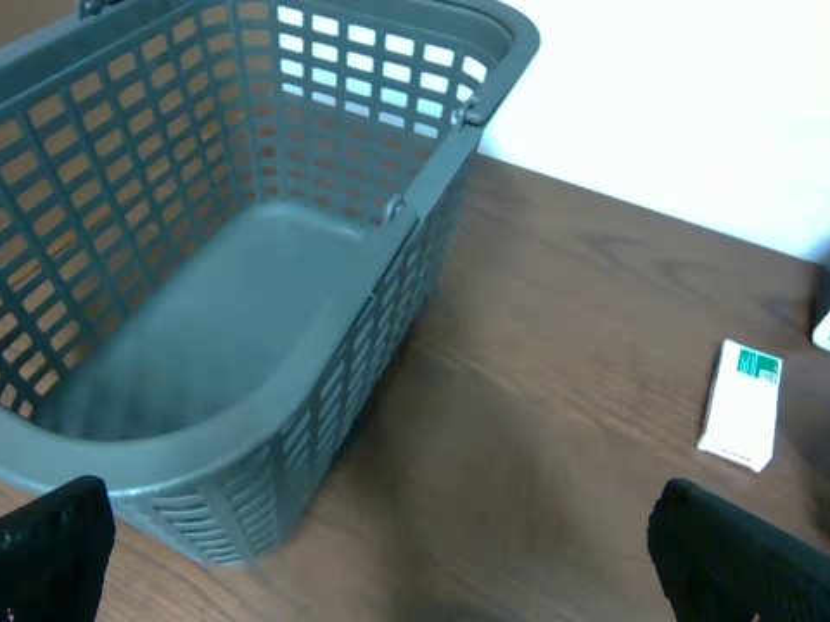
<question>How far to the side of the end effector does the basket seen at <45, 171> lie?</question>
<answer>The lateral shift required before the jaws line up with the basket seen at <45, 171> is 23.1 cm to the left.</answer>
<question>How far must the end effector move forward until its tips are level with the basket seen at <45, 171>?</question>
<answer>The gripper's remaining advance to be level with the basket seen at <45, 171> is 31.7 cm.</answer>
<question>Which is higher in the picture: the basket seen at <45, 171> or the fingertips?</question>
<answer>In the picture, the basket seen at <45, 171> appears higher than the fingertips.</answer>
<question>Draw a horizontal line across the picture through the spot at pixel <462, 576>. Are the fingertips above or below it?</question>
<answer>In the picture, the fingertips are above the spot at pixel <462, 576>.</answer>
